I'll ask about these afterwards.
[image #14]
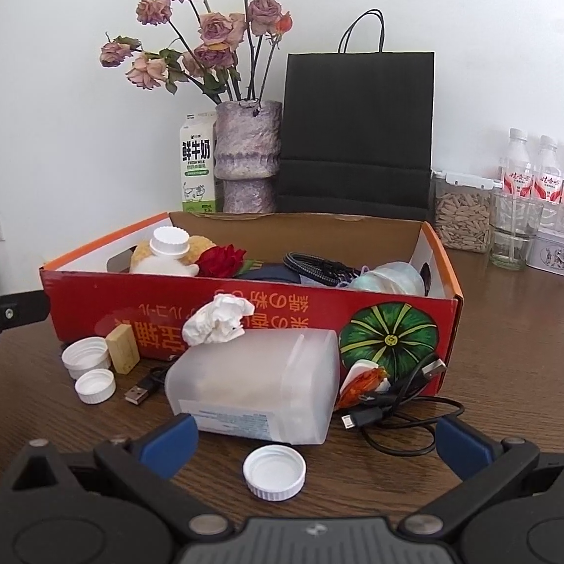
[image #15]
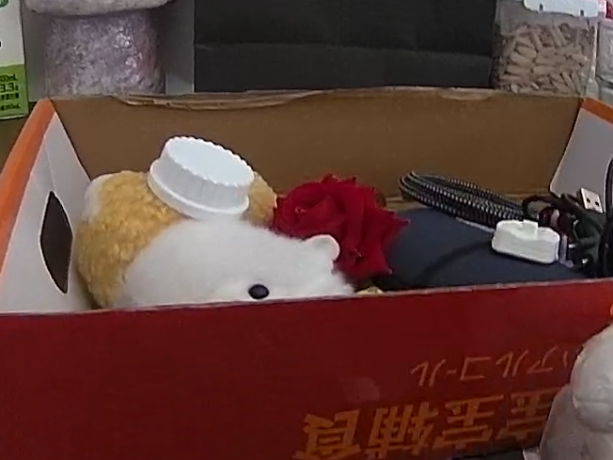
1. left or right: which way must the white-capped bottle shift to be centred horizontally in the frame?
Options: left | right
right
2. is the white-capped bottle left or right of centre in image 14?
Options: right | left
right
